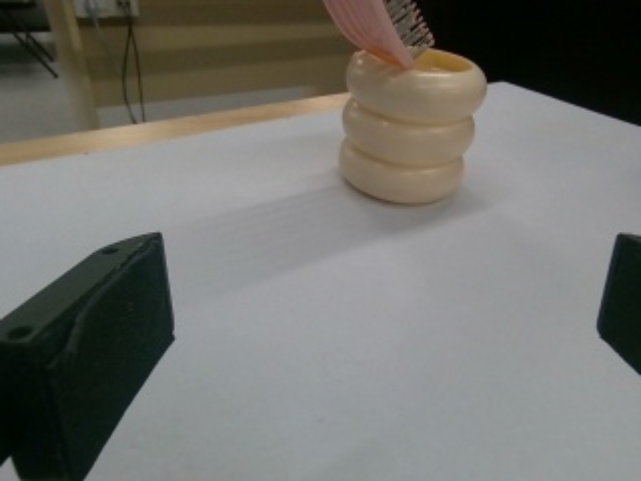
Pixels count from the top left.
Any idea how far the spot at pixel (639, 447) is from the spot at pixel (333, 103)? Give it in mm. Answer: 514 mm
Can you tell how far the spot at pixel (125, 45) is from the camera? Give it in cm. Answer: 138.7 cm
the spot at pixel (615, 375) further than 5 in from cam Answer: yes
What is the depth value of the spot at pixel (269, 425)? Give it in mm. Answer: 183 mm
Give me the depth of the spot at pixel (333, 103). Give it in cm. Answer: 59.6 cm
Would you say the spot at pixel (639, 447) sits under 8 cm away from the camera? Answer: no
